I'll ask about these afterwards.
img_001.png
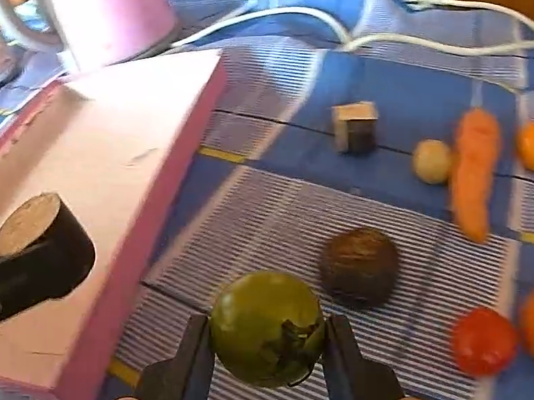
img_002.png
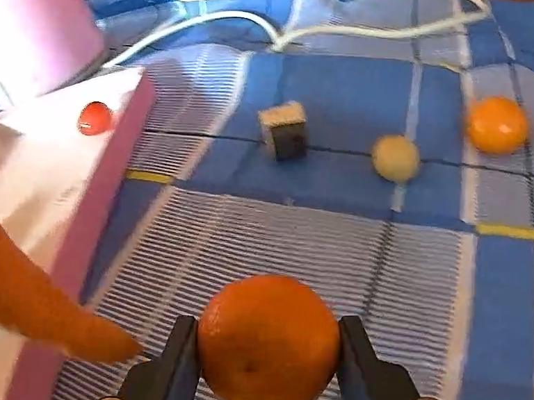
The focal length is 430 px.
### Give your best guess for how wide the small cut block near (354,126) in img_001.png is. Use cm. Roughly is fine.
About 3 centimetres.

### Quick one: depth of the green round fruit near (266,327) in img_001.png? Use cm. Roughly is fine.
Around 10 centimetres.

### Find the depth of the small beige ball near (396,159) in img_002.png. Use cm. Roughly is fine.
Looks like 22 centimetres.

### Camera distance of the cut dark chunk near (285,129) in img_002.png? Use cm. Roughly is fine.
Its depth is about 24 centimetres.

